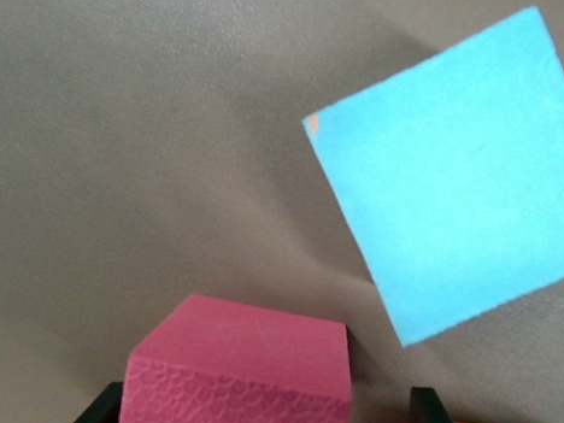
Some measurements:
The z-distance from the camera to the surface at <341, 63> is 16.6 cm.
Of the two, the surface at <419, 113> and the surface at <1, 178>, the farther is the surface at <1, 178>.
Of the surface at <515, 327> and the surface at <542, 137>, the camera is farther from the surface at <515, 327>.
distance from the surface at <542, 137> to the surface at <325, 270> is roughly 8.9 cm
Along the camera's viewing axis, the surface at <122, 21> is 17.3 cm out.
